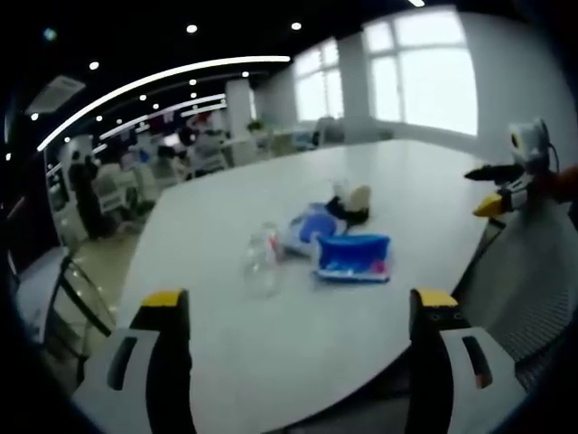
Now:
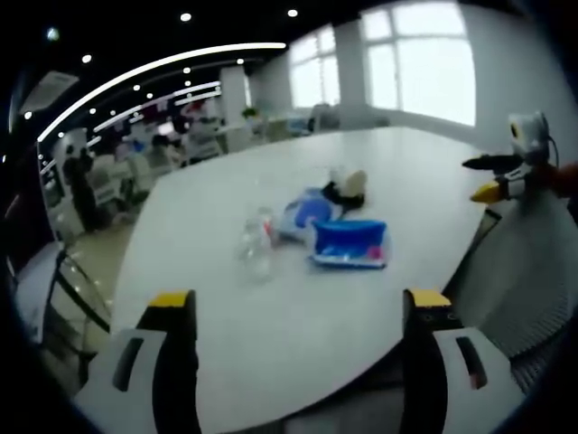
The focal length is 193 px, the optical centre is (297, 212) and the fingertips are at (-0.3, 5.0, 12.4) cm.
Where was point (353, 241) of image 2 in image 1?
[357, 256]
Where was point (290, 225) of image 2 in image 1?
[295, 240]
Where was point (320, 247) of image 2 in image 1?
[324, 262]
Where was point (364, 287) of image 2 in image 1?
[368, 300]
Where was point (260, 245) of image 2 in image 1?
[265, 259]
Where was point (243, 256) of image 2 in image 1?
[248, 270]
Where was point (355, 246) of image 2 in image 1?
[359, 261]
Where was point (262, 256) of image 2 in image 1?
[267, 271]
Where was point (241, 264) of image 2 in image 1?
[246, 278]
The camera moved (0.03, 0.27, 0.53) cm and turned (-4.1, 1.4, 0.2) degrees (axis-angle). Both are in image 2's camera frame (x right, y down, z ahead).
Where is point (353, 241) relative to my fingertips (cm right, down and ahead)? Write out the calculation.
Match in image 1: (357, 256)
Lens distortion: small
With the camera's turn undone = (357, 256) rotated by (4.1, -1.4, -0.2) degrees = (351, 241)
Disparity in x = 351 - 353 = -2 px, too small to triangulate
Depth ≈ 30.6 cm
Right of the camera ≈ 9.3 cm
Down from the camera ≈ 4.8 cm
Offset = (right, down, depth) - fingertips = (9.3, 4.8, 30.6) - (-0.3, 5.0, 12.4) = (9.6, -0.2, 18.2) cm
Between the fingers? no
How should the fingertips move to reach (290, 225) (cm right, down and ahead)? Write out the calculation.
Match in image 1: (295, 240)
Lens distortion: small
With the camera's turn undone = (295, 240) rotated by (4.1, -1.4, -0.2) degrees = (290, 226)
Disparity in y = 226 - 225 = 1 px, too small to triangulate
Depth ≈ 39.0 cm
Right of the camera = (x - centre x) * depth / focal length = (290 - 297) * 39.0 / 193 = -1.4 cm
Down from the camera = (y - centre y) * depth / focal length = (225 - 212) * 39.0 / 193 = 2.6 cm
Offset = (right, down, depth) - fingertips = (-1.4, 2.6, 39.0) - (-0.3, 5.0, 12.4) = (-1.1, -2.4, 26.6) cm
Between the fingers? no
